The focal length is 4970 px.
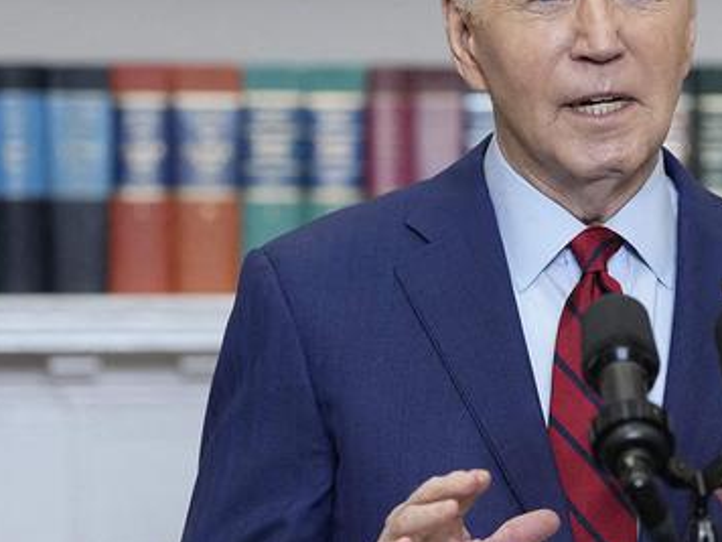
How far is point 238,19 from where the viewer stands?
370 inches

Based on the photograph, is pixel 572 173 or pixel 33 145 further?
pixel 33 145

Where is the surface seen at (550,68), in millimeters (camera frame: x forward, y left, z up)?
(4566, -174, 187)

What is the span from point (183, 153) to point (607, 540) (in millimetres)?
4538

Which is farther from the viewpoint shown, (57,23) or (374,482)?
(57,23)

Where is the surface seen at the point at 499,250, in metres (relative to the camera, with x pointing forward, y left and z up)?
(4.73, -0.13, 0.02)

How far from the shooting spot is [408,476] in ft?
14.7

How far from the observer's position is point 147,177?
895 cm

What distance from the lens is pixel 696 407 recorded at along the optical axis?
4519 millimetres

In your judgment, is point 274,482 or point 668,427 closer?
point 668,427

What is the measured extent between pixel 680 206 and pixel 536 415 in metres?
0.40

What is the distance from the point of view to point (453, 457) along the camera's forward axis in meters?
4.48

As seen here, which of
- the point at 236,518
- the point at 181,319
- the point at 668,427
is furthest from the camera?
the point at 181,319

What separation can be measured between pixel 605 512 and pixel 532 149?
38cm

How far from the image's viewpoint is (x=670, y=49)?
4.58m

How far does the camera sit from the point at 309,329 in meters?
4.62

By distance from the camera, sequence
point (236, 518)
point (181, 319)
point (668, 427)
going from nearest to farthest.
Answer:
point (668, 427), point (236, 518), point (181, 319)

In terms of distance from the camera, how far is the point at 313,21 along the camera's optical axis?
9432 mm

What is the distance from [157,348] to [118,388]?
0.94 feet

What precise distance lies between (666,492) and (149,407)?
4.57 m

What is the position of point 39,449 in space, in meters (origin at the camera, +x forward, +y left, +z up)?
(9.09, 0.59, -0.33)

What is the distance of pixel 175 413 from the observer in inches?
358

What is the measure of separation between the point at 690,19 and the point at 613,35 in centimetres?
19
